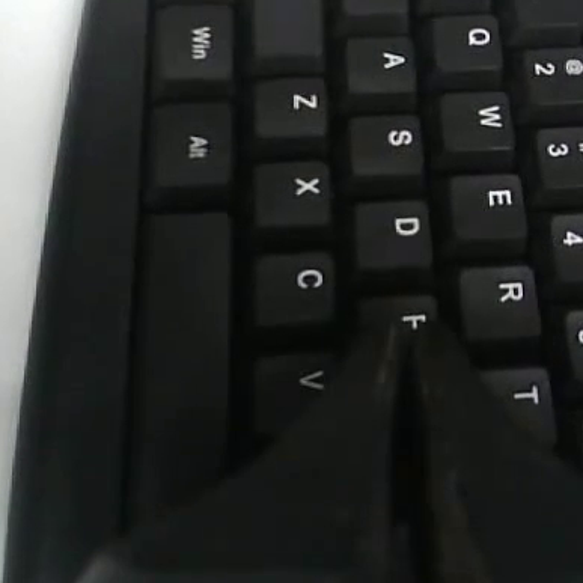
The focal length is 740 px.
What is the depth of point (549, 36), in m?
0.16
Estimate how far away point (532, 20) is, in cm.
16.1
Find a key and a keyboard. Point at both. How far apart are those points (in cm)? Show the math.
Key: pixel (190, 136), depth ≈ 14.8 cm
Keyboard: pixel (351, 116), depth ≈ 15.2 cm
Offset in the image plane ≈ 3.2 cm
Depth offset = 15.2 − 14.8 = 0.4 cm
Total distance = √(offset in the image plane² + depth offset²) = √(3.2² + 0.4²) = 3.2 cm
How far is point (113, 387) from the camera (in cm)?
13.3
